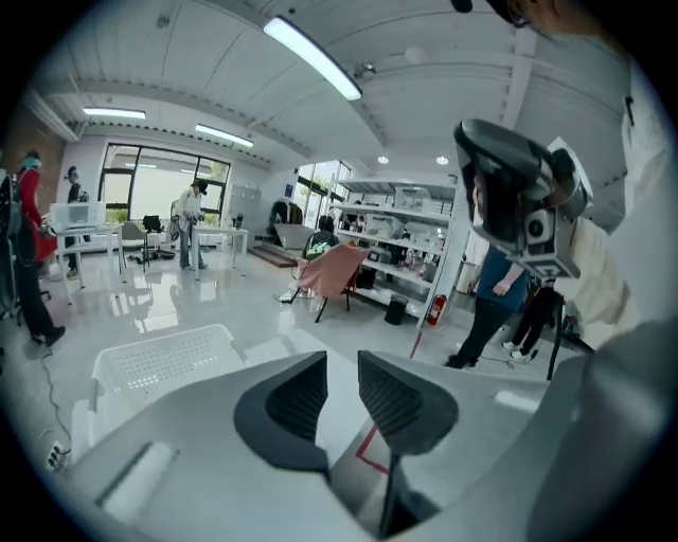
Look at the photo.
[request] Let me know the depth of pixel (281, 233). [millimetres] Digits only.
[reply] 4342
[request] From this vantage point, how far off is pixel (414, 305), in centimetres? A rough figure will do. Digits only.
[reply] 216
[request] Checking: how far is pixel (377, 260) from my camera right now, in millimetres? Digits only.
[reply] 2358
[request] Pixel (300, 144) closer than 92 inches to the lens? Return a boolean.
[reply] false
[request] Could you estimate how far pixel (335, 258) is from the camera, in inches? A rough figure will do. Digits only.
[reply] 59
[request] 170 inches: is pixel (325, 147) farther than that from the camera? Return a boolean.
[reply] false
